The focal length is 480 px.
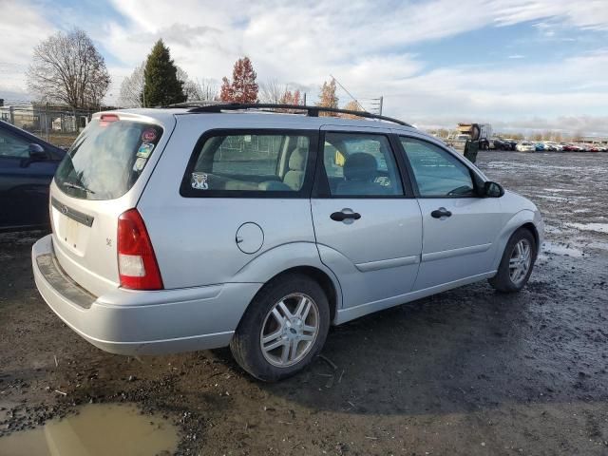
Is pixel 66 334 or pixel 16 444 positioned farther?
pixel 66 334

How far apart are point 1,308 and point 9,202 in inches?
74.3

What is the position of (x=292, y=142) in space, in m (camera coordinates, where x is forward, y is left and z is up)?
(3.34, 0.08, 0.59)

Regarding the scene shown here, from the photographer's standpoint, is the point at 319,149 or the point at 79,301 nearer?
the point at 79,301

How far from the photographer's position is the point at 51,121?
2055cm

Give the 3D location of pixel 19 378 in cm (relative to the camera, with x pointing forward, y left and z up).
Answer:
(313, 186, -98)

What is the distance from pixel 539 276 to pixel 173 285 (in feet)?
15.9

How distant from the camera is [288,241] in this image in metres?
3.01

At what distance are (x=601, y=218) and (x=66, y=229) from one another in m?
11.0

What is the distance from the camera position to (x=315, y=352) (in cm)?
337

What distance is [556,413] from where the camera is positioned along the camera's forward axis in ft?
9.98

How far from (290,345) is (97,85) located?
59.0m

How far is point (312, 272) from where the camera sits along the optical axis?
325 cm

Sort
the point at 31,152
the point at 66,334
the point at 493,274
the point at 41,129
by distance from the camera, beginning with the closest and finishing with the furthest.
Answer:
1. the point at 66,334
2. the point at 493,274
3. the point at 31,152
4. the point at 41,129

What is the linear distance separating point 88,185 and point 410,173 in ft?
7.87

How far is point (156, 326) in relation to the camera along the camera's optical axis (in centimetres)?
262

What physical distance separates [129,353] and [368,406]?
148cm

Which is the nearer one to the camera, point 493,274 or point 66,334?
point 66,334

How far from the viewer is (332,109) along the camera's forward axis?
12.1ft

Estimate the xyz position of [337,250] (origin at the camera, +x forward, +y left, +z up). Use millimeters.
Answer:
(3287, -231, -153)

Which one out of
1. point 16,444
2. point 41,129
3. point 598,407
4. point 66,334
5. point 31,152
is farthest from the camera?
point 41,129

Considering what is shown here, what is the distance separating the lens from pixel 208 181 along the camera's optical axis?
2.84 m

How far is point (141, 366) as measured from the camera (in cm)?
336
